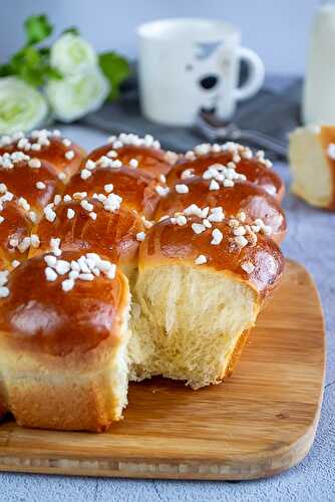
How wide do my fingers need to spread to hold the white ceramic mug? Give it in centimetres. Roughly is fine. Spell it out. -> ten centimetres
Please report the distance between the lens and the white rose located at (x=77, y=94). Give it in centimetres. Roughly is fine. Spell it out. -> ninety-six centimetres
